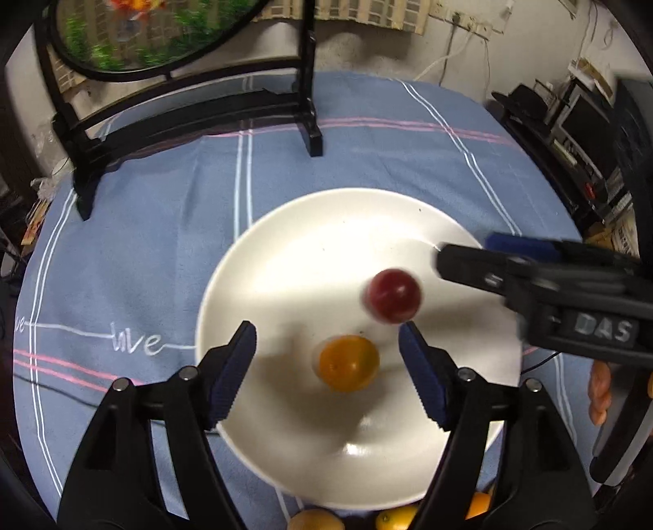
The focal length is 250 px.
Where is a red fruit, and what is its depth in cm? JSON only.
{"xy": [393, 297], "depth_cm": 16.6}
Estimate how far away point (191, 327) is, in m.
0.177
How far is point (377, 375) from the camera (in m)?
0.170
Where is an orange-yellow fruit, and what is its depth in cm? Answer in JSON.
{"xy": [347, 367], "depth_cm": 14.5}
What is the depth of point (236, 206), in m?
0.240
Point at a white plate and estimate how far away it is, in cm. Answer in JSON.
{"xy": [366, 449], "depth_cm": 14.1}
